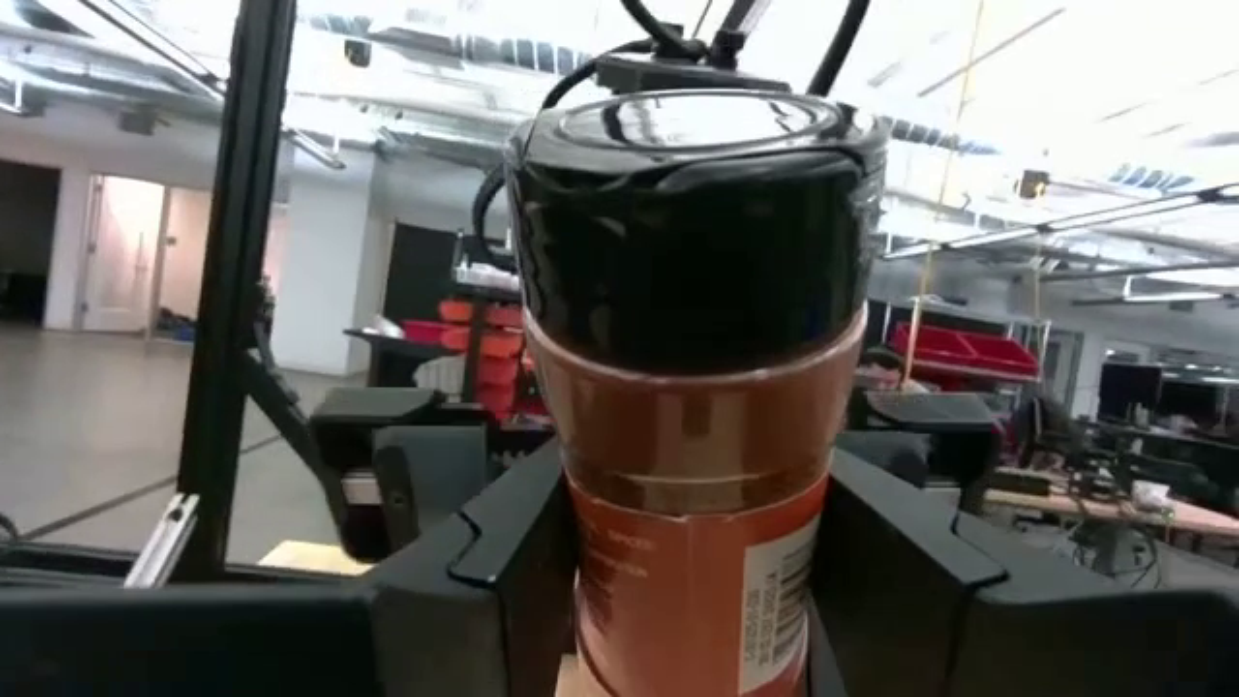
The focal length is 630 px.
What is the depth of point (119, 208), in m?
4.626
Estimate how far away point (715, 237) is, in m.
0.061
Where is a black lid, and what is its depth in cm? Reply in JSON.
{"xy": [694, 194], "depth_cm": 5.9}
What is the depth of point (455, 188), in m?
4.867
